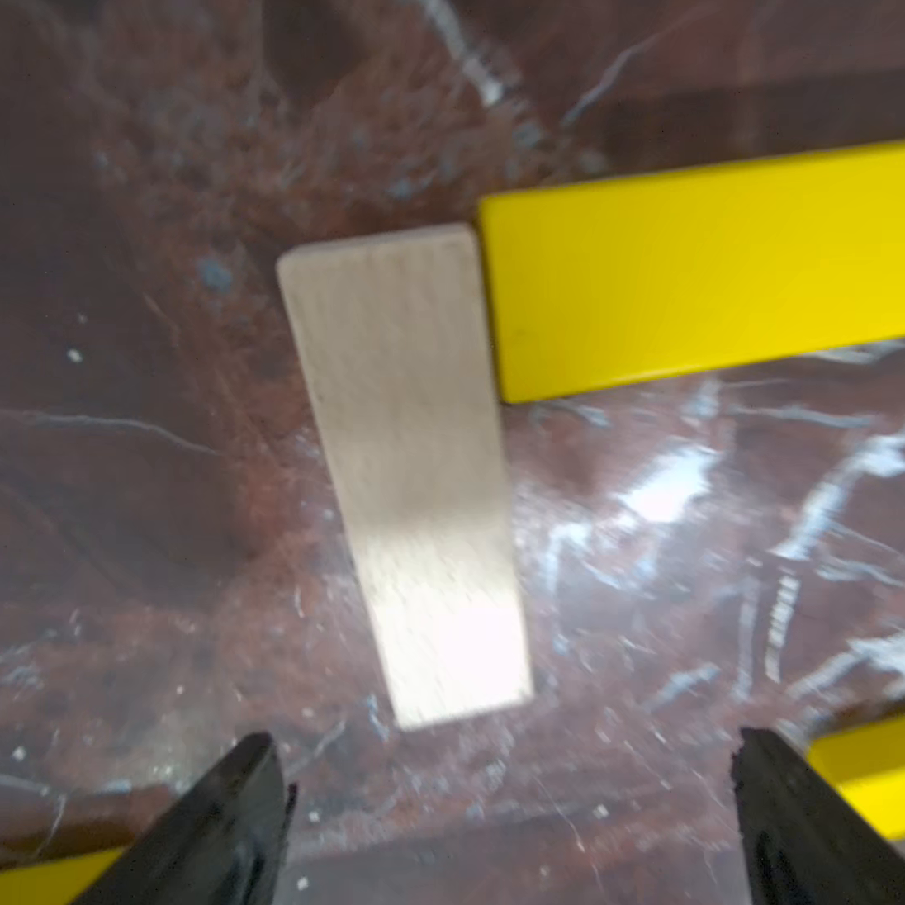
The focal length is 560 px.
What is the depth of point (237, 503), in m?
0.11
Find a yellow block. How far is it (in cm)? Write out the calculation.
Location: (657, 275)
Edge pixels: (758, 160), (784, 355)
Span in pixels = sqrt((784 - 758)^2 + (355 - 160)^2) = 197 px
Real span ≈ 3.0 cm
Distance = focal length * real span / span in pixels = 560 * 3.0 / 197 = 8.5 cm
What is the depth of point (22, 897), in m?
0.13
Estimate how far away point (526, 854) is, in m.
0.16
